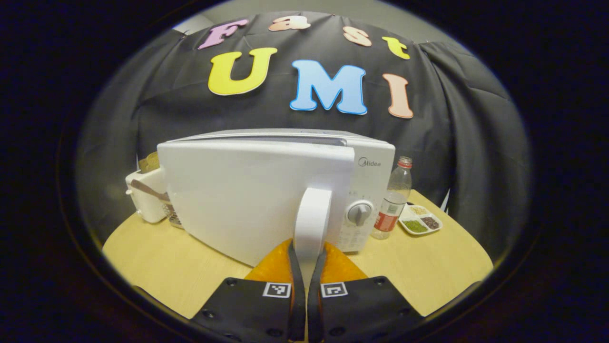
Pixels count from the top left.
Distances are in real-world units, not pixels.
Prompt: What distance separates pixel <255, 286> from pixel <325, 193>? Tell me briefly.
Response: Around 0.094 m.

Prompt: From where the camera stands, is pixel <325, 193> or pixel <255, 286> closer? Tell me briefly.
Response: Pretty sure it's pixel <255, 286>.

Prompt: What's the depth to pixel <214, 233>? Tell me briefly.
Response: About 0.212 m from the camera.

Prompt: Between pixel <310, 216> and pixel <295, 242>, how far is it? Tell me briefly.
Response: Looks like 0.028 m.

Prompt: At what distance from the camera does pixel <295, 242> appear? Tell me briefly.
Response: Roughly 0.110 m from the viewpoint.

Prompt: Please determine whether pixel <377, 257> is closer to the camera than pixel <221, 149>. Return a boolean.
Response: false

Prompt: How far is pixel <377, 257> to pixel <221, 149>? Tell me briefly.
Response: Roughly 0.385 m.

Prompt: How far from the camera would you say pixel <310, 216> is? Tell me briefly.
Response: 0.110 m.

